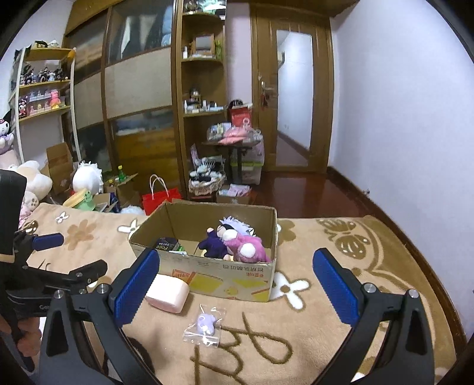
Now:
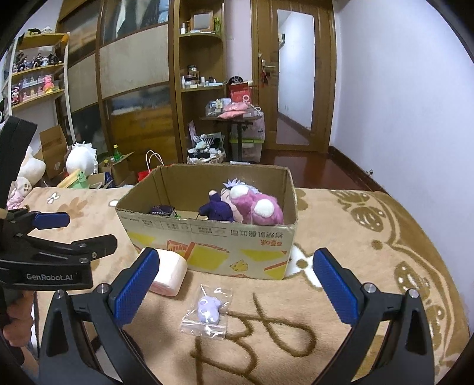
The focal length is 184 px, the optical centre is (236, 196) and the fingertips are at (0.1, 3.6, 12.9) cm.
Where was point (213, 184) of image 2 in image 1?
[211, 220]
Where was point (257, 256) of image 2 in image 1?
[245, 283]
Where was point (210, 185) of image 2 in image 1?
[208, 221]
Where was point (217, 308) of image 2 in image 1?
[213, 323]
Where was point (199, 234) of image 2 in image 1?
[198, 267]
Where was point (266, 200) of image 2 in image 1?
[250, 243]
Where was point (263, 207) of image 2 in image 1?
[247, 250]
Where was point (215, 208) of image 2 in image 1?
[212, 244]
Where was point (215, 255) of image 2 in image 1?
[212, 282]
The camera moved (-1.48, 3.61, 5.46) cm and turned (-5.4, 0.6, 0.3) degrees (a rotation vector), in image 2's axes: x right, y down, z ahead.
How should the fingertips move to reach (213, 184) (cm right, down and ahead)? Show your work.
In image 1: (211, 220)
Lens distortion: small
With the camera's turn undone = (211, 220) rotated by (5.4, -0.6, -0.3) degrees = (209, 203)
Shift in y = 203 − 184 = 19 px
Pixels from centre = 203 − 196 = 7 px
Depth = (focal length × move down − pixels from centre × move ahead) ÷ shift = (184 × 3.61 − 7 × 5.46) ÷ 19 = (664.24 − 38.22) ÷ 19 = 626.02 ÷ 19 = 32.9 cm
Right of the camera = (x − centre x) × depth ÷ focal length = (213 − 236) × 32.9 ÷ 184 = -4.1 cm
Down from the camera = (y − centre y) × depth ÷ focal length = (184 − 196) × 32.9 ÷ 184 = -2.1 cm
Offset = (right, down, depth) − fingertips = (-4.1, -2.1, 32.9) − (0.1, 3.6, 12.9) = (-4.2, -5.7, 20.0) cm
Between the fingers? no
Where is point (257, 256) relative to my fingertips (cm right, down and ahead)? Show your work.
In image 1: (245, 283)
Lens distortion: small
With the camera's turn undone = (245, 283) rotated by (5.4, -0.6, -0.3) degrees = (243, 263)
Shift in x = 243 − 257 = -14 px
Pixels from centre = 243 − 236 = 7 px
Depth = (focal length × move right − pixels from centre × move ahead) ÷ shift = (184 × (-1.48) − 7 × 5.46) ÷ (-14) = (-272.32 − 38.22) ÷ (-14) = -310.54 ÷ (-14) = 22.2 cm
Right of the camera ≈ 2.7 cm
Down from the camera ≈ 7.5 cm
Offset = (right, down, depth) − fingertips = (2.7, 7.5, 22.2) − (0.1, 3.6, 12.9) = (2.6, 3.9, 9.3) cm
Between the fingers? no
